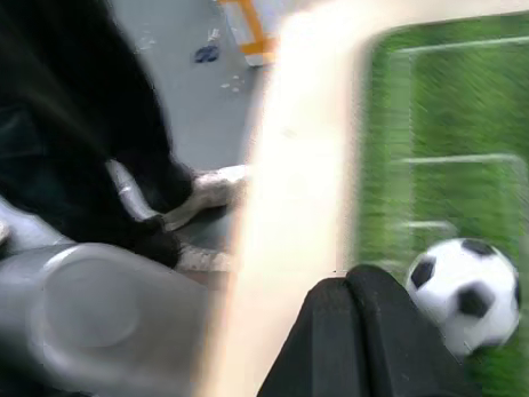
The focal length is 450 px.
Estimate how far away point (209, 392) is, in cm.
10.2
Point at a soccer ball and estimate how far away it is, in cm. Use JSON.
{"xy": [464, 287], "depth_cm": 8.6}
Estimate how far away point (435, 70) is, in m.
0.140
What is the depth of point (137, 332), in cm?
29.1
